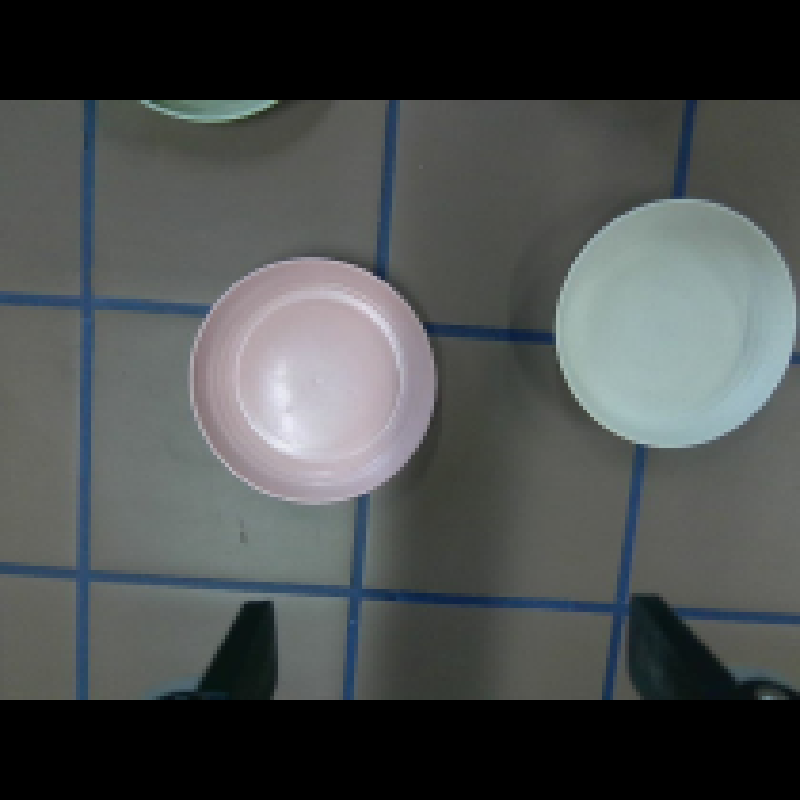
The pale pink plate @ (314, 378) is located 35.6 centimeters from the end effector's fingertips.
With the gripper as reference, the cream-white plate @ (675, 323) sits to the right.
